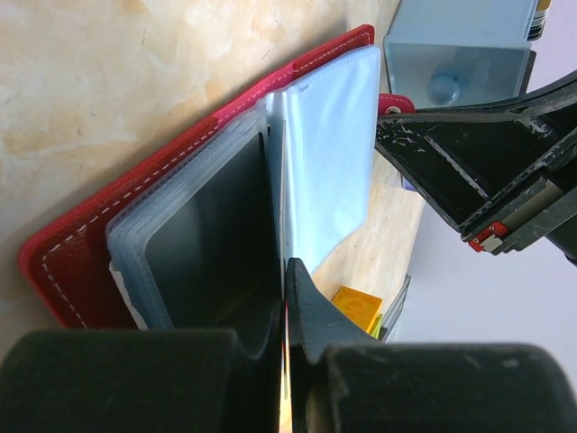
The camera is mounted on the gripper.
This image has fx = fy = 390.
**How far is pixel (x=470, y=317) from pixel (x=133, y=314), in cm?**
76.2 centimeters

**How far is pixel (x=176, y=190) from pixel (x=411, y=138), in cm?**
15.7 centimeters

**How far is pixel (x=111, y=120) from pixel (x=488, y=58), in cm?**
20.6 centimeters

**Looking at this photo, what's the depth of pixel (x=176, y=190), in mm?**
84 millimeters

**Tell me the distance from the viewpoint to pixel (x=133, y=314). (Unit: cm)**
8.1 centimeters

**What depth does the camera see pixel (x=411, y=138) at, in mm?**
207 millimeters

